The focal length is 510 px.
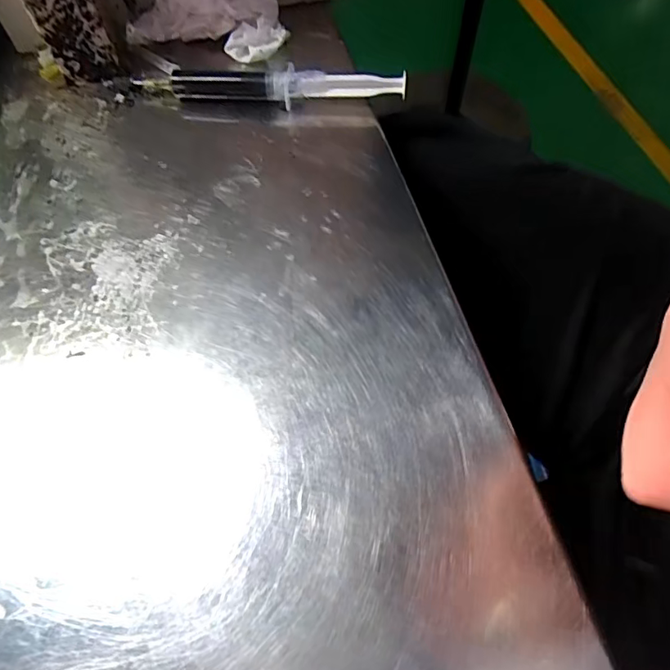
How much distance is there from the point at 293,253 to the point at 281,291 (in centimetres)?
2.4

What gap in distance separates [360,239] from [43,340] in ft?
0.56

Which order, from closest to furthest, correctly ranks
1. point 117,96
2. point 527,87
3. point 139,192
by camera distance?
1. point 139,192
2. point 117,96
3. point 527,87

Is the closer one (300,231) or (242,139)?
(300,231)

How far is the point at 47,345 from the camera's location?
0.851 ft

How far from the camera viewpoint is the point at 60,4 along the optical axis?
0.999ft

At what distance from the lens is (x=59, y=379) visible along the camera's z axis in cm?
25.3

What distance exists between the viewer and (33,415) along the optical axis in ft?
0.81

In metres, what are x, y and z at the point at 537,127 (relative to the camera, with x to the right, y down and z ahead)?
(0.535, -0.551, 1.332)

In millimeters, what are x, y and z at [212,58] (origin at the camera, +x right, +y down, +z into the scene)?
(-87, -197, 361)

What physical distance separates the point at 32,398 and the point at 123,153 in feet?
0.52

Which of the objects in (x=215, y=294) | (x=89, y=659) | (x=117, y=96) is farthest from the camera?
(x=117, y=96)

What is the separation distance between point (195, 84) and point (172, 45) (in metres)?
0.06

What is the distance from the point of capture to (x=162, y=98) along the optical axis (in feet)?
1.12

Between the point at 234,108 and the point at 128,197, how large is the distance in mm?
95

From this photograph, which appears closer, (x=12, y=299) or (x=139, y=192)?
(x=12, y=299)

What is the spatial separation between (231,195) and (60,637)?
0.23 meters

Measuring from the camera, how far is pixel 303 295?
0.866 feet

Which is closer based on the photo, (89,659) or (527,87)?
(89,659)

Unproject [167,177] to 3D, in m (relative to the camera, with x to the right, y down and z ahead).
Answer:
(-0.100, -0.095, 0.305)

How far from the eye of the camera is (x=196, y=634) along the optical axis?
197 mm

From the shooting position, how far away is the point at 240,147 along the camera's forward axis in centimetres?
31.3

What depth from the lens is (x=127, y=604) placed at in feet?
0.67
